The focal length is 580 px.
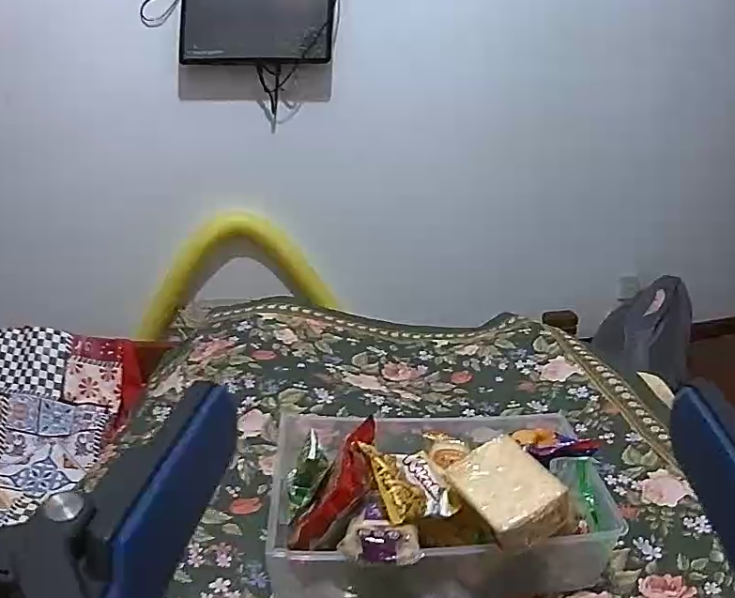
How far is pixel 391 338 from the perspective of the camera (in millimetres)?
873

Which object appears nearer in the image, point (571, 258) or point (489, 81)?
point (489, 81)

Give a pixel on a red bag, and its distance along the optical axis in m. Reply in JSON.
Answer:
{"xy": [338, 490], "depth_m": 0.375}

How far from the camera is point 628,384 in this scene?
2.219 feet

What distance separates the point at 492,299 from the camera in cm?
177.3

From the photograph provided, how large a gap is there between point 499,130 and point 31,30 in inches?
54.37

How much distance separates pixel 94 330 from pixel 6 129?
0.642 meters

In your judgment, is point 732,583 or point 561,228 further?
point 561,228

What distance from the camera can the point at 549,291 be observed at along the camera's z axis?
1.797m

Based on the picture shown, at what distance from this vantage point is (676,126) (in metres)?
1.633

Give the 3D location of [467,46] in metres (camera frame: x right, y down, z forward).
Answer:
(0.265, -0.692, 1.458)

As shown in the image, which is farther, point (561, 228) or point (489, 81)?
point (561, 228)

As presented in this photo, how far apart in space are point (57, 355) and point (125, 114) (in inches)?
29.72

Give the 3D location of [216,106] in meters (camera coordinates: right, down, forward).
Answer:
(-0.412, -0.494, 1.432)

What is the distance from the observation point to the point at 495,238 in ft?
5.553

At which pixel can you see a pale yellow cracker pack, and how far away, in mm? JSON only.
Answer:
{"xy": [518, 492], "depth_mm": 352}

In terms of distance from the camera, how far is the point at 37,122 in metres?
1.362

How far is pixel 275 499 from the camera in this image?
395 millimetres

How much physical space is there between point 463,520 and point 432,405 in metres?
0.303

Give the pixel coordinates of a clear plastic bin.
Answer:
[455,570]
